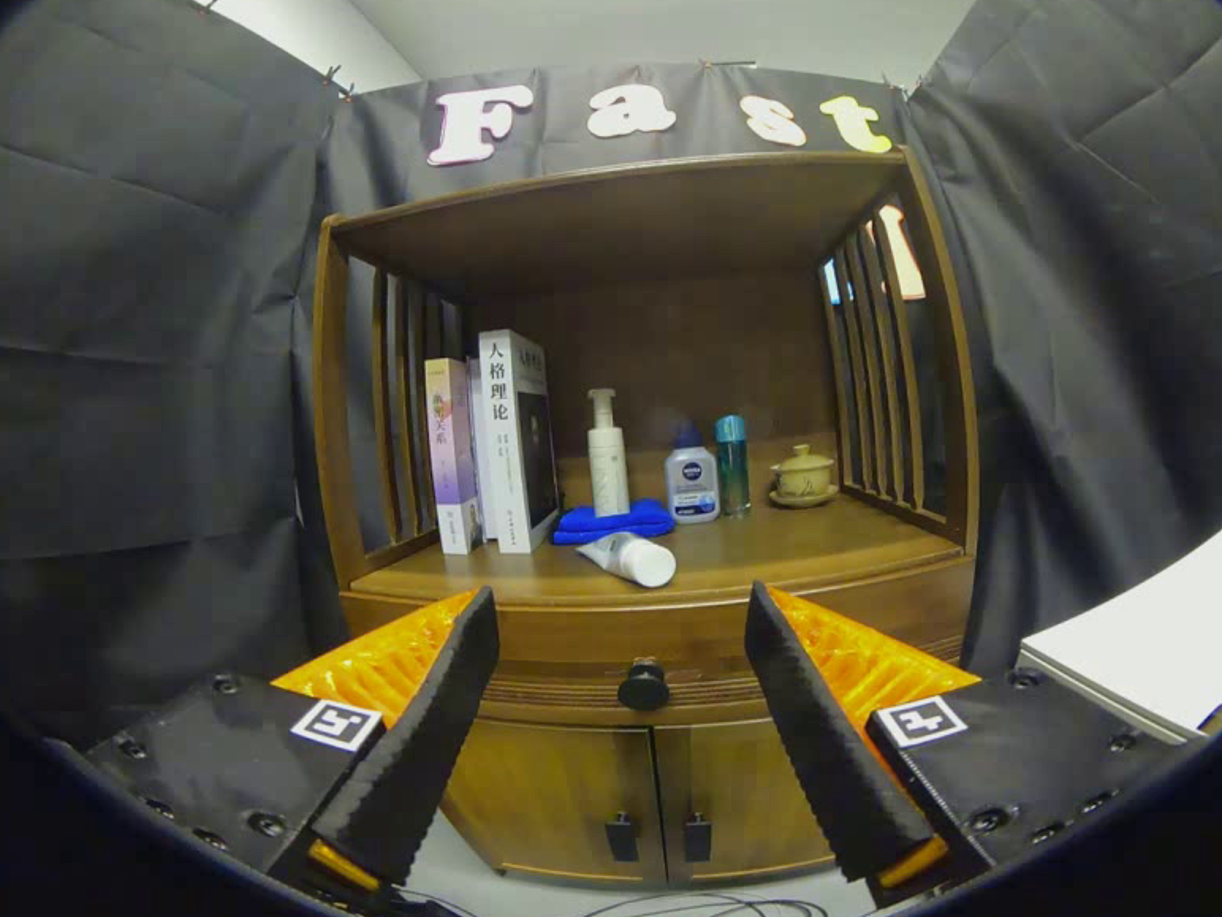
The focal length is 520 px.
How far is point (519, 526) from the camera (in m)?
0.516
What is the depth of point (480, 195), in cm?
40.9
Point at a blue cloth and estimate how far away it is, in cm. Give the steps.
Position in the image: (649, 521)
Opposite edges: (555, 528), (670, 515)
Size in pixels = √((670 - 555)² + (528 - 515)²) = 116 px
Actual size ≈ 12.7 cm
Depth = focal length × actual size / size in pixels = 520 × 12.7 / 116 = 56.9 cm
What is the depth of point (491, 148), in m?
1.238
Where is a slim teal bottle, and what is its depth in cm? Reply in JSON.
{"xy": [733, 469], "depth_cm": 60.0}
